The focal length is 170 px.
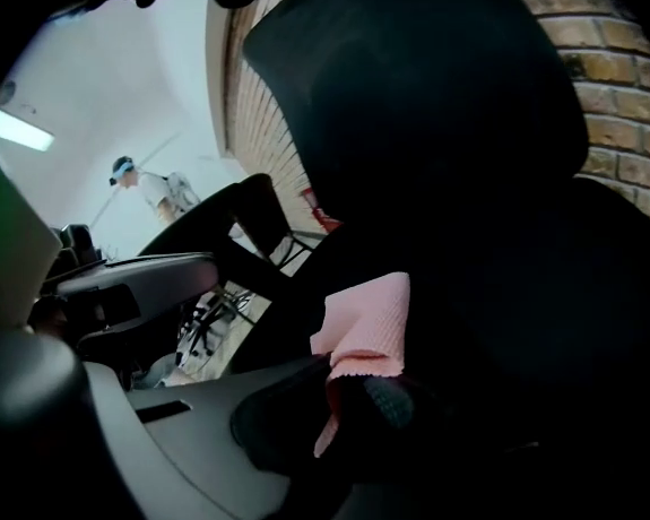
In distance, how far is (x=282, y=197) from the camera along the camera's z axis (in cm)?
167.8

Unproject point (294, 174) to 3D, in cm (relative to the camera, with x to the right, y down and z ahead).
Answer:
(-22.1, -59.7, 113.6)

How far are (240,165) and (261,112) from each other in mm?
1448

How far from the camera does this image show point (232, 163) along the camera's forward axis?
6.485ft

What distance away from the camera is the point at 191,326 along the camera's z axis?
148.1 centimetres

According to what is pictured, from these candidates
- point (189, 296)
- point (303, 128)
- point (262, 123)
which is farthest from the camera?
point (262, 123)

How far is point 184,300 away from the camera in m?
0.083

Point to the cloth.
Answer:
(370, 321)

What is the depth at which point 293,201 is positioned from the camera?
5.035 ft

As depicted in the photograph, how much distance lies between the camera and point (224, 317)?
1606 mm

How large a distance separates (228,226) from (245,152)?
1471 millimetres

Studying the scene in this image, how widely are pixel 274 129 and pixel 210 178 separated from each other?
1.598 metres

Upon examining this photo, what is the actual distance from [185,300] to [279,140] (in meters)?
1.155

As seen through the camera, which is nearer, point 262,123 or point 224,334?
point 262,123

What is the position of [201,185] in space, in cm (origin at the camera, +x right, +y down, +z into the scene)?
(-160.1, -95.0, 190.1)

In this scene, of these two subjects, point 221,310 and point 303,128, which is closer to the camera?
point 303,128

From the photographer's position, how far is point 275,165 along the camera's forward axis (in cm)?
124.3

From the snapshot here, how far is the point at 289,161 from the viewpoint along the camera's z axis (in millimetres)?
1037
